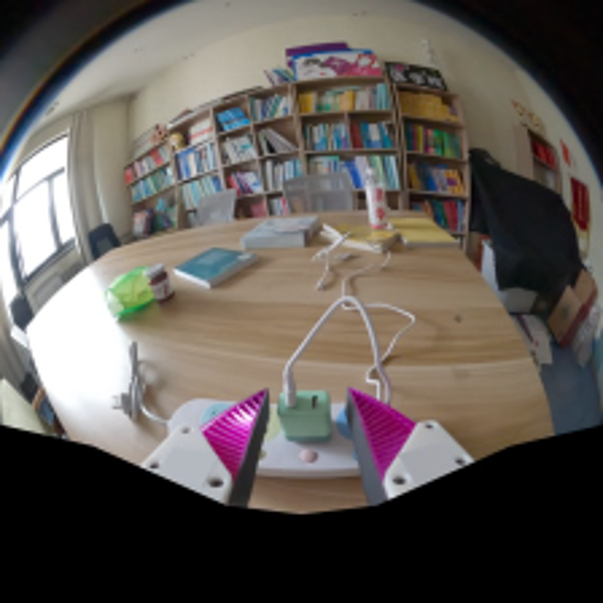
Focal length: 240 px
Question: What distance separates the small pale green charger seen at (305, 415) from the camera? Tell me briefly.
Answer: The camera is 16.2 centimeters from the small pale green charger seen at (305, 415).

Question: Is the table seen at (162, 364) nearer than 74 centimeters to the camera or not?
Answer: Yes

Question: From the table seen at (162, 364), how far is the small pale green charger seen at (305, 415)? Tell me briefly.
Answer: Roughly 29.3 centimeters.

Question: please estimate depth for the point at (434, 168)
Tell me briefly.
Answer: It's about 150.6 centimeters away.

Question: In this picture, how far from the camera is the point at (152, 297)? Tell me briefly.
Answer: Depth: 52.8 centimeters.

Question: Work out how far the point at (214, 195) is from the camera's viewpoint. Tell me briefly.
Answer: Maybe 201.4 centimeters.

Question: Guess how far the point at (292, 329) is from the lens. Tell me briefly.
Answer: About 37.7 centimeters.

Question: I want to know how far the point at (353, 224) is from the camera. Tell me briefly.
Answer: Roughly 83.2 centimeters.

